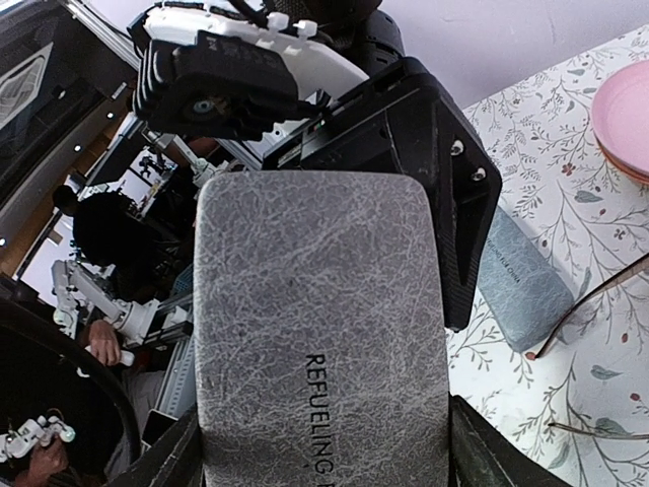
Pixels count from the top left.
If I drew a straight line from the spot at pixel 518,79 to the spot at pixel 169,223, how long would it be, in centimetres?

Roughly 362.9 centimetres.

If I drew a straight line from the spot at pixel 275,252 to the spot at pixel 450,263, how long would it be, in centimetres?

Roughly 5.7 centimetres.

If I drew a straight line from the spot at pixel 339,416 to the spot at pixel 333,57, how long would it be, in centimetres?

Roughly 12.5 centimetres.

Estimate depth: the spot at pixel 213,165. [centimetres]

131.8 centimetres from the camera.

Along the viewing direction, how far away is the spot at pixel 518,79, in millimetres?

The camera is 522 millimetres from the spot at pixel 518,79.

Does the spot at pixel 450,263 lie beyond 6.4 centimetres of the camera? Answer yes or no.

yes

